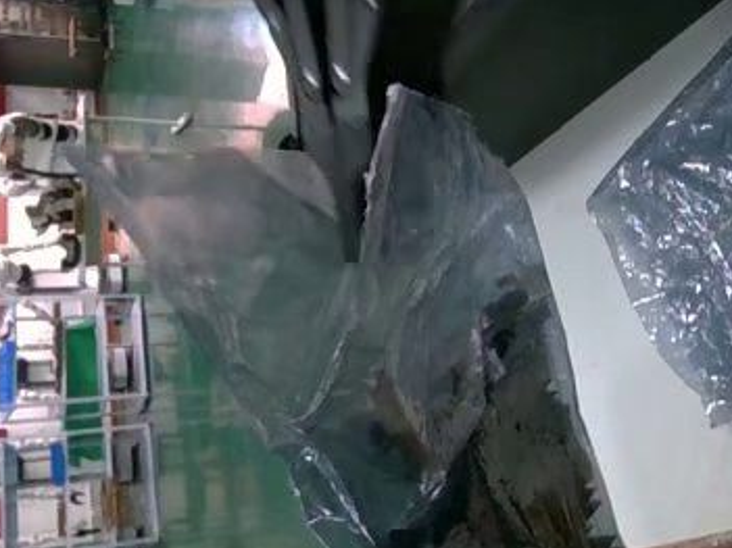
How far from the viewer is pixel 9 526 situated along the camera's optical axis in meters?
5.727

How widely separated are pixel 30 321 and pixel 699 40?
246.82 inches

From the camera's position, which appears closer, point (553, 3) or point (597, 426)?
point (553, 3)

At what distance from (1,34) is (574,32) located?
277.96 inches

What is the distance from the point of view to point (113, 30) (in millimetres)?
7176

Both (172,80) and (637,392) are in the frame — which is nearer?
(637,392)

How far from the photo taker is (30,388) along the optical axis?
19.495ft

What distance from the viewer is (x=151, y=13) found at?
6148 mm

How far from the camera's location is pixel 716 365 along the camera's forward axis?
460mm

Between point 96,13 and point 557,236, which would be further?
point 96,13

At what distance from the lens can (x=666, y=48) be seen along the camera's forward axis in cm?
50.1

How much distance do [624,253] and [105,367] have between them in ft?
19.046

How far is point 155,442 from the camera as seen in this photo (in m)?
6.001

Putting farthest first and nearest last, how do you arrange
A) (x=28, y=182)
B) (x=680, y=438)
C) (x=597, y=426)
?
1. (x=28, y=182)
2. (x=597, y=426)
3. (x=680, y=438)

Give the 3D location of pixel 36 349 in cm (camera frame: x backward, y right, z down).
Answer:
(-603.5, -243.6, 55.4)

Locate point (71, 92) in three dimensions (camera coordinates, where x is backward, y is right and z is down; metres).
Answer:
(-7.295, -2.643, -1.631)

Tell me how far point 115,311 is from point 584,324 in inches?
233.58

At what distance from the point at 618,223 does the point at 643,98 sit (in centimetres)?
8.3

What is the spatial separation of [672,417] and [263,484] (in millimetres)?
3480

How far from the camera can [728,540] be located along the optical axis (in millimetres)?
278

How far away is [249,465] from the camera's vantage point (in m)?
4.002

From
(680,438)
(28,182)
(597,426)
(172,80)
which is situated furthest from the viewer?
(172,80)

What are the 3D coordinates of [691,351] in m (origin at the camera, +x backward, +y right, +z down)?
(-0.474, 0.188, 0.045)
